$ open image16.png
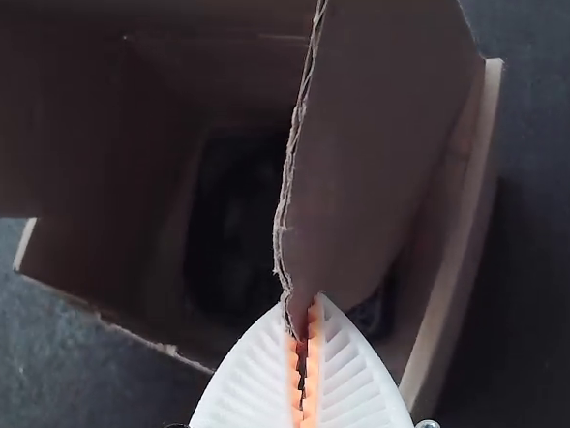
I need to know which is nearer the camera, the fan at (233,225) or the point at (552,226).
The point at (552,226)
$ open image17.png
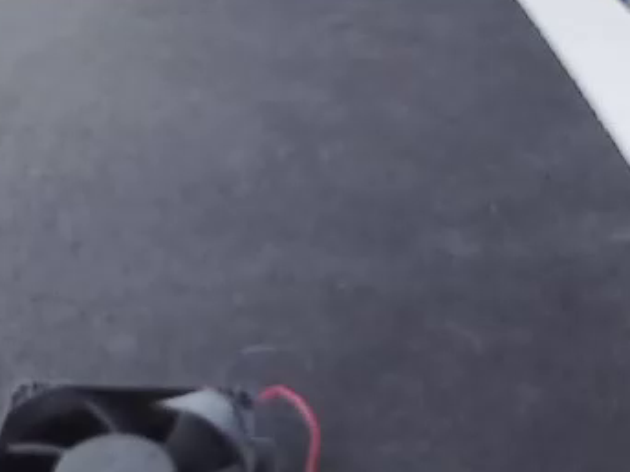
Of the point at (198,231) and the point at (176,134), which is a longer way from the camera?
The point at (176,134)
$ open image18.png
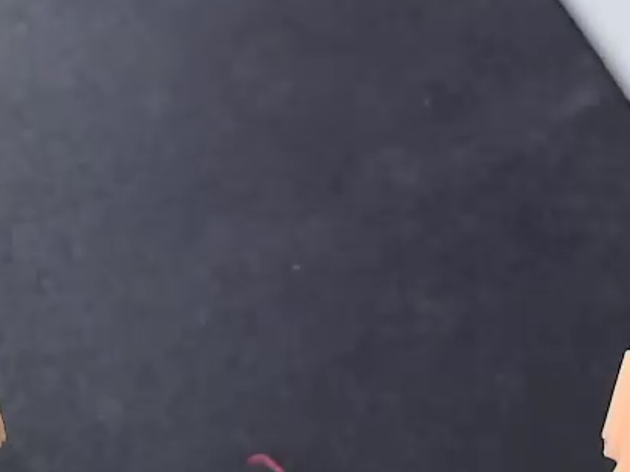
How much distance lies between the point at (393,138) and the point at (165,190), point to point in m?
Roughly 0.126 meters
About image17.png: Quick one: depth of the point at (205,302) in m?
Roughly 0.473 meters
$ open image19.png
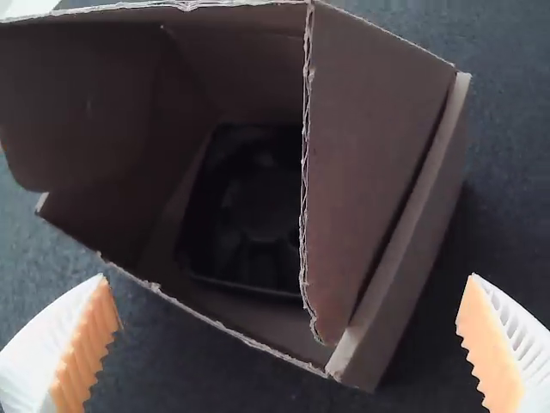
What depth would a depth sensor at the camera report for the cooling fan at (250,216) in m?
Roughly 0.264 meters
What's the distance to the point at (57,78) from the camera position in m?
Roughly 0.192 meters
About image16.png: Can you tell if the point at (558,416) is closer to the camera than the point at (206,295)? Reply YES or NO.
YES
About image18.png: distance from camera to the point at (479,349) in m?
Roughly 0.357 meters
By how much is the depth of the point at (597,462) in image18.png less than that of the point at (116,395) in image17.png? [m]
0.051 meters
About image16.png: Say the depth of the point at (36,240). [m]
Roughly 0.214 meters
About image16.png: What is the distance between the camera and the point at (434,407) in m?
Roughly 0.207 meters
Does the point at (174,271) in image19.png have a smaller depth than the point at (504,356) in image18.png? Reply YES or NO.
YES
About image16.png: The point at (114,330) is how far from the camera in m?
Roughly 0.279 meters
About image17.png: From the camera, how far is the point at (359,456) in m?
Roughly 0.383 meters
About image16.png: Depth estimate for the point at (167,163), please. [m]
Roughly 0.285 meters
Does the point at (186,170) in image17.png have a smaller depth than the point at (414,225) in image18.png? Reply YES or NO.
NO
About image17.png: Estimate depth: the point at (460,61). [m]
Roughly 0.763 meters
